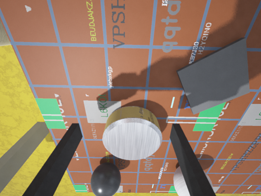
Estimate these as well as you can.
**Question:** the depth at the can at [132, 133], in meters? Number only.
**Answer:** 0.154

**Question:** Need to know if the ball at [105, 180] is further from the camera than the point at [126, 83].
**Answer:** yes

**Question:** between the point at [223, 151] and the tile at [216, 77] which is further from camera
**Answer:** point at [223, 151]

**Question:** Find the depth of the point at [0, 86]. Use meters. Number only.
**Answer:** 1.167

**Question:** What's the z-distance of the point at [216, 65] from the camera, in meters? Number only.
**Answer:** 0.140

